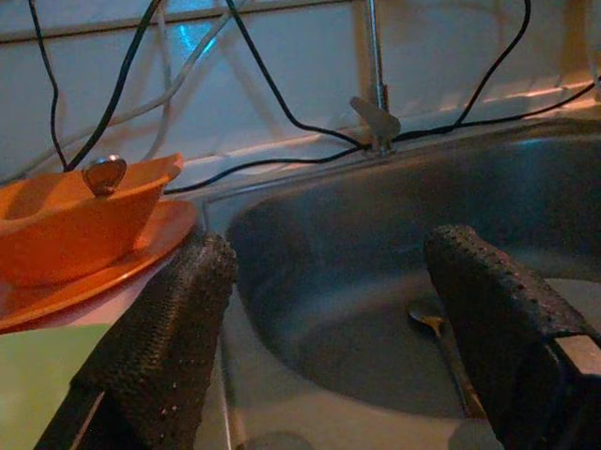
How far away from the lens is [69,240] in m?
0.239

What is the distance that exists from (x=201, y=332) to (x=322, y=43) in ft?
1.559

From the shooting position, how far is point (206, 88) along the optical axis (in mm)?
464

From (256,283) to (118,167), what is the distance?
0.216 meters

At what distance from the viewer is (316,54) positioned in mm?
482

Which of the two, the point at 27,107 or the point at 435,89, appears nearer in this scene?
the point at 27,107

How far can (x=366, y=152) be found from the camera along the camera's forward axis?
0.504 metres

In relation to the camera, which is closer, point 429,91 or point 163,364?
point 163,364

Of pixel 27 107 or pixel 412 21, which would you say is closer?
pixel 27 107

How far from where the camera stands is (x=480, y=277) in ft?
0.260

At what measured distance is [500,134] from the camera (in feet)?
1.709

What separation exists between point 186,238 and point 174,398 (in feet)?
0.880

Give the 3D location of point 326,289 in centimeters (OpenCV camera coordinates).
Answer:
(2.8, 7.9, 47.0)

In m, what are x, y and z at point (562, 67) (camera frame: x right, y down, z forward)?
(0.416, -0.256, 0.606)

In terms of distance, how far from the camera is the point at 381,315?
0.456 m

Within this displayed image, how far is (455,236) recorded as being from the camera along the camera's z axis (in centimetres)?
9.6

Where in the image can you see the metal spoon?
(449, 352)

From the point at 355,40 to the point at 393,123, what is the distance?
129 mm
